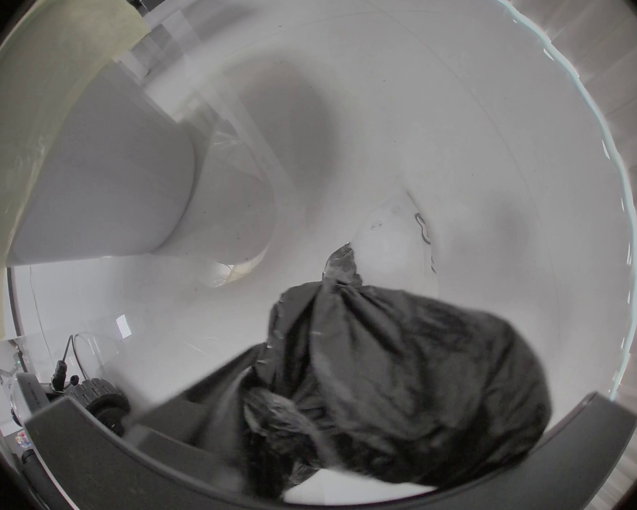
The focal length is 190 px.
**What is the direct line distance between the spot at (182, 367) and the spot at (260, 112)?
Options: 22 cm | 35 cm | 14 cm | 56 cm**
35 cm

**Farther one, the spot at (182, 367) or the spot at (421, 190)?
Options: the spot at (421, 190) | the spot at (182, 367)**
the spot at (182, 367)

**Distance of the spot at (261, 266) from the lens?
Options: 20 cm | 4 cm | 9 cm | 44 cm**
20 cm

